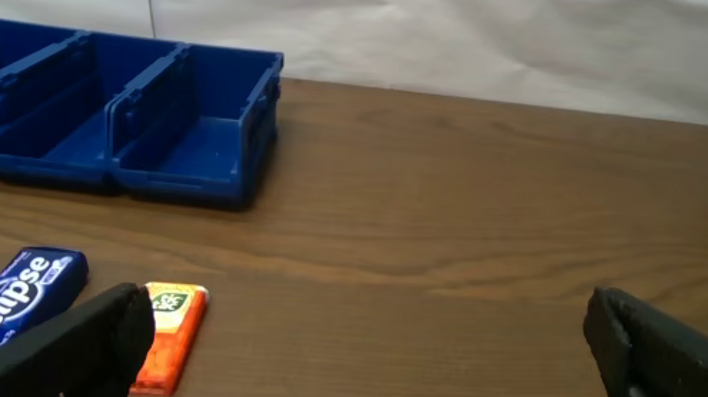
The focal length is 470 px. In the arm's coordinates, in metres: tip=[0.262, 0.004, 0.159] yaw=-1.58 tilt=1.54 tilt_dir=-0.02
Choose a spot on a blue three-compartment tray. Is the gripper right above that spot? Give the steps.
Blue three-compartment tray: pixel (265, 127)
Where the gripper would land: below the image
Offset right in the image ~ -0.088 m
Offset up in the image ~ 0.293 m
Image right, in the arm's axes = (cos(yaw), sin(yaw)) = (cos(-1.58), sin(-1.58)) = (-0.009, -1.000)
Image up, in the arm's axes = (-sin(yaw), cos(yaw)) = (1.000, -0.009)
Move = offset right * image right + offset up * image up = -0.088 * (-0.009, -1.000) + 0.293 * (1.000, -0.009) = (0.294, 0.085) m
Target = tip + move = (0.262, 0.004) + (0.294, 0.085) = (0.556, 0.089) m
Length of the move = sqrt(0.294**2 + 0.085**2) = 0.306 m
Lined up (within 0.02 m)? 0.306 >= 0.02, so no
